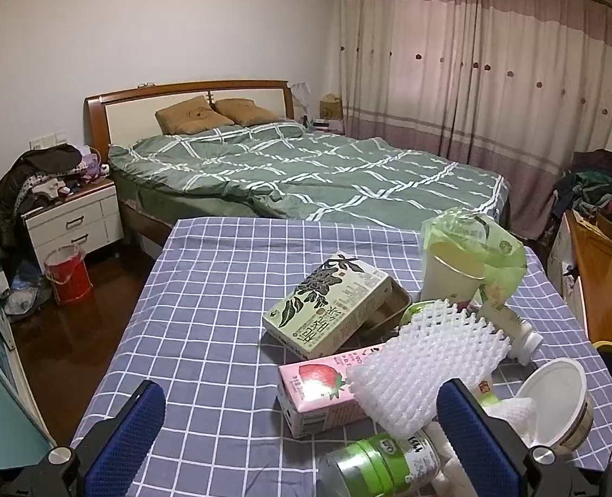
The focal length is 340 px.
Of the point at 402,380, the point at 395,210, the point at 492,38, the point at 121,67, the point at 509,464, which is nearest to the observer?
the point at 509,464

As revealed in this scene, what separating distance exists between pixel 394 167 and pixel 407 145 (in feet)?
4.93

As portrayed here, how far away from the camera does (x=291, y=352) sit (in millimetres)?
324

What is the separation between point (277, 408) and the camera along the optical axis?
0.26 m

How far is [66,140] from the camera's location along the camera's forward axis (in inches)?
65.93

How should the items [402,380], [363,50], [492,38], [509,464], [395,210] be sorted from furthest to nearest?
[363,50], [492,38], [395,210], [402,380], [509,464]

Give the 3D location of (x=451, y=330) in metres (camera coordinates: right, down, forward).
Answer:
(0.127, 0.068, 0.265)

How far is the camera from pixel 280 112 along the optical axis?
9.925 ft

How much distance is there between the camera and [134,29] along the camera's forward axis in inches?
68.25

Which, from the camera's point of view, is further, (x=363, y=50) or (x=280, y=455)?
(x=363, y=50)

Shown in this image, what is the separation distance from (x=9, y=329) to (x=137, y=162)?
1.18 meters

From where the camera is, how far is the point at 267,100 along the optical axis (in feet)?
9.42

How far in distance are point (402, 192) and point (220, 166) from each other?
91.0 cm

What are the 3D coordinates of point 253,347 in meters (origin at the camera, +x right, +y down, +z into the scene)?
(-0.054, 0.100, 0.328)

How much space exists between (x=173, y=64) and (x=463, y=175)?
84.60 inches

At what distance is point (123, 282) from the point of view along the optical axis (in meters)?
1.70

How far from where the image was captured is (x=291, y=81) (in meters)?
3.09

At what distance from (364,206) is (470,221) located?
0.84 meters

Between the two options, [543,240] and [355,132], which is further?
[355,132]

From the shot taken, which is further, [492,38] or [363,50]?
[363,50]

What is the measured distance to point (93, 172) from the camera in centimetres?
168.8

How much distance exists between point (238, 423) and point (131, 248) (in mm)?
1989

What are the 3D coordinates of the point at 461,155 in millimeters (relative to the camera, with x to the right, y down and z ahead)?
(1447, -905, 2825)
